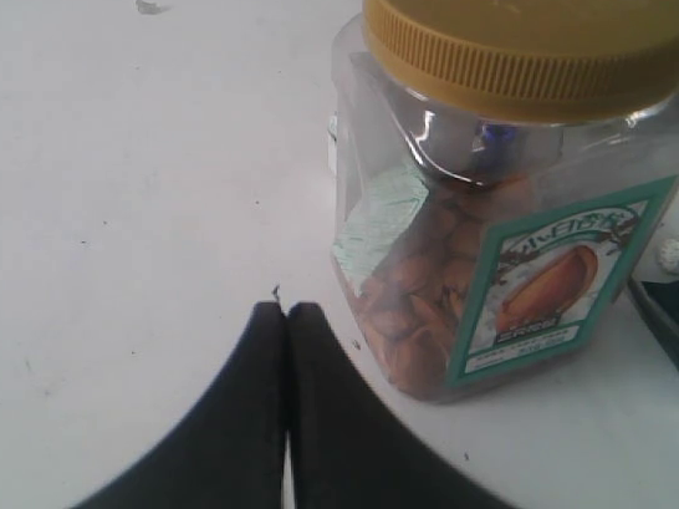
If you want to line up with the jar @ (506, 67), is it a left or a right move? right
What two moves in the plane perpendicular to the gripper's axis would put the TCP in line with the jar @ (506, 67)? right: 0.049 m / up: 0.047 m
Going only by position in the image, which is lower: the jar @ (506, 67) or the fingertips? the fingertips
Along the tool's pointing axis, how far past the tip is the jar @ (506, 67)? around 0.038 m
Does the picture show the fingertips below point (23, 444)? no
